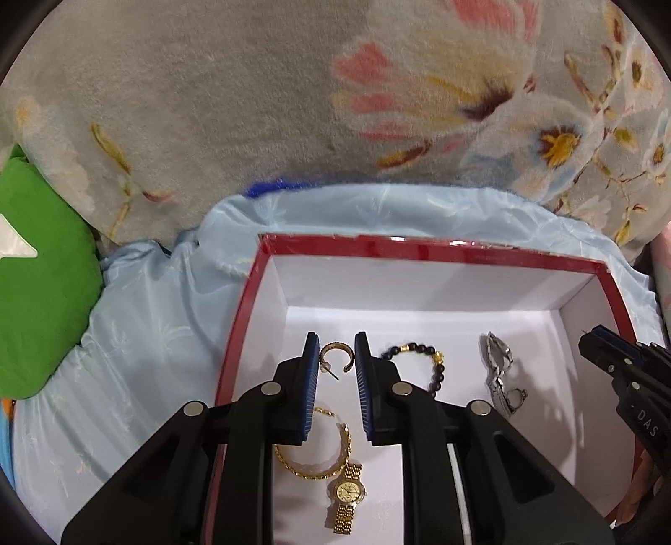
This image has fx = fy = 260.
viewer distance to the grey floral blanket at column 252, row 84:
152 mm
depth order the silver watch at column 499, row 369 vs the surface at column 287, row 450 - farther:
the silver watch at column 499, row 369
the grey floral blanket at column 252, row 84 to the red box at column 420, row 248 straight line:
176 mm
depth margin the surface at column 492, row 240 over the surface at column 309, row 296:
45 mm
measured distance the surface at column 287, row 450 to the silver watch at column 499, row 369:
187 mm
the red box at column 420, row 248 observed depth:
162 mm
camera-to-surface at column 383, row 451 distance:
153 mm
